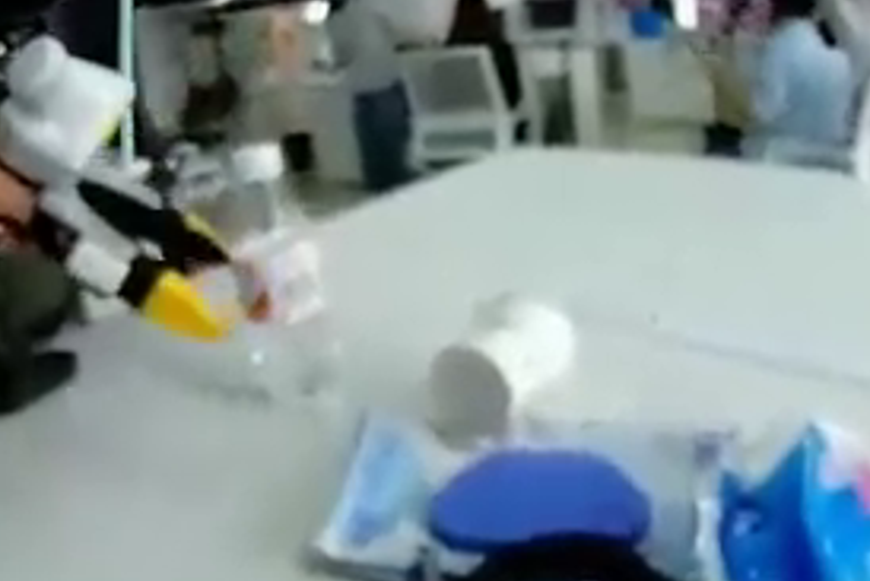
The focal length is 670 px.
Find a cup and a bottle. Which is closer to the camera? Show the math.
Cup: pixel (519, 350), depth: about 35.8 cm
Bottle: pixel (277, 271), depth: about 42.5 cm
Compare the depths: 35.8 < 42.5
Closer to the camera: cup
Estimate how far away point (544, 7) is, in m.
3.306
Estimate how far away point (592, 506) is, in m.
0.300
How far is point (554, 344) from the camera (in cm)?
37.9
